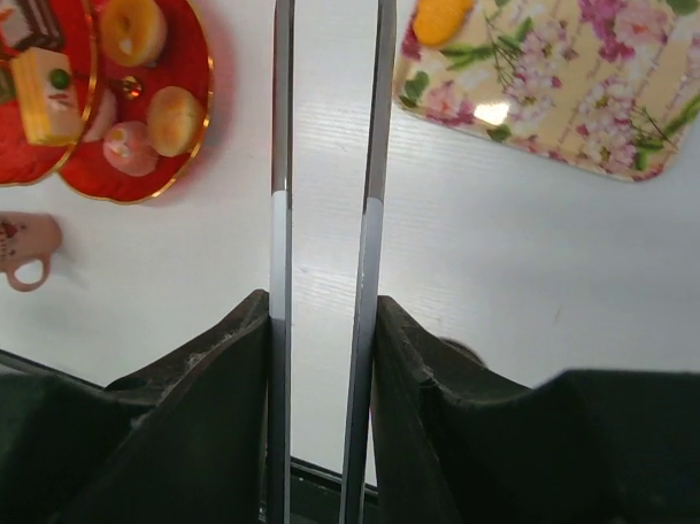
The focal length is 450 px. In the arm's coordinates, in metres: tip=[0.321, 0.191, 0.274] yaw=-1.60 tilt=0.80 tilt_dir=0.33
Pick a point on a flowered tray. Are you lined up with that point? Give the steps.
Flowered tray: pixel (574, 69)
Where the gripper would land if it went straight down: (427, 228)
Offset right in the image ~ 0.105 m
Offset up in the image ~ 0.124 m
Image right, in the arm's axes = (cos(yaw), sin(yaw)) = (cos(-1.60), sin(-1.60)) = (-0.029, -1.000)
Image up, in the arm's axes = (-sin(yaw), cos(yaw)) = (1.000, -0.029)
Move = offset right * image right + offset up * image up = 0.105 * (-0.029, -1.000) + 0.124 * (1.000, -0.029) = (0.121, -0.109) m
New position = tip + move = (0.321, 0.191) + (0.121, -0.109) = (0.442, 0.082) m
Distance to move = sqrt(0.121**2 + (-0.109)**2) = 0.163 m
Lined up (within 0.02 m)? 0.163 >= 0.02, so no
